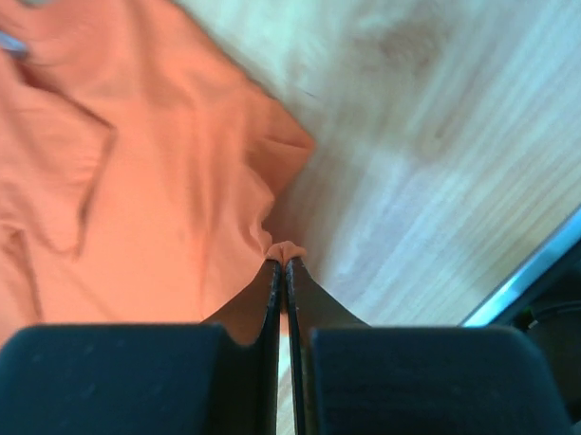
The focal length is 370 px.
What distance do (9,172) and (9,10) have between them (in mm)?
129

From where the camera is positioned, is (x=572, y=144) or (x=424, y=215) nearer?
(x=572, y=144)

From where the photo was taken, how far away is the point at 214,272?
0.268 metres

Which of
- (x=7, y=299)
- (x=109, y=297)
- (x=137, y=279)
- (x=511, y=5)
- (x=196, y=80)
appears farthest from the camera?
(x=7, y=299)

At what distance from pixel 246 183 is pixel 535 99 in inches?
6.06

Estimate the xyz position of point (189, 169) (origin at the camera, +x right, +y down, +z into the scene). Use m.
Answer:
(-0.066, -0.032, 0.238)

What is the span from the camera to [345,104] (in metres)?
0.192

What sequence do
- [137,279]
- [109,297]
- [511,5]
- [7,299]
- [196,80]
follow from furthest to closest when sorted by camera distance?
[7,299] > [109,297] > [137,279] > [196,80] > [511,5]

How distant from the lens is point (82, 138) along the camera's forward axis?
0.837 feet

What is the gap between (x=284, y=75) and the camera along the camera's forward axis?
196 mm

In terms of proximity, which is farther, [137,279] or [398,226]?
[137,279]

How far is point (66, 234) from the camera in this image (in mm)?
316

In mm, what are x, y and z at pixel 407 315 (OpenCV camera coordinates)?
(74, 62, 234)

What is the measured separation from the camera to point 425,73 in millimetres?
173

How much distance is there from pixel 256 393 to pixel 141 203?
0.786 ft

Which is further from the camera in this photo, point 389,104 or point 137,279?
point 137,279

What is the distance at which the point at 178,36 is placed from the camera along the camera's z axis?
0.204 metres

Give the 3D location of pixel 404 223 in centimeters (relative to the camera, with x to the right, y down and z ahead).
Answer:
(6.5, 0.3, 20.8)

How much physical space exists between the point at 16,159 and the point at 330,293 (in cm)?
26.8

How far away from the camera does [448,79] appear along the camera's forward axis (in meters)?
0.171

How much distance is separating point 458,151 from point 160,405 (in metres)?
0.185

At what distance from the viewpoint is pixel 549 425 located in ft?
0.095

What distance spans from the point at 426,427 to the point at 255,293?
0.252 ft
